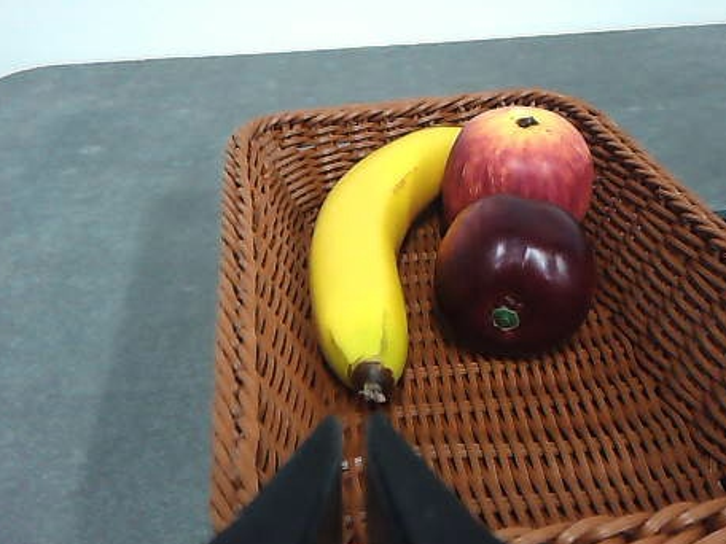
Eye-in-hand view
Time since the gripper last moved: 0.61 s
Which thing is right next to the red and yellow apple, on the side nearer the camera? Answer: The dark maroon fruit
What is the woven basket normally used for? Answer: Holding or carrying things
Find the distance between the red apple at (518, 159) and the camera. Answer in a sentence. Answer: The z-distance from the camera to the red apple at (518, 159) is 31.6 cm.
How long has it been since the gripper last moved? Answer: It has been 0.61 s since the gripper last moved.
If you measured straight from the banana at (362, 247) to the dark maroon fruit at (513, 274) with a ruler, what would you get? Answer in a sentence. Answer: In the real scene, the banana at (362, 247) and the dark maroon fruit at (513, 274) are separated by 6.4 cm, point to point.
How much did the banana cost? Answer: I can't tell the banana's price from a photo.
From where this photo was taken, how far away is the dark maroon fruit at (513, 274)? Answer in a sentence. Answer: The scene depth at the dark maroon fruit at (513, 274) is 27.1 cm.
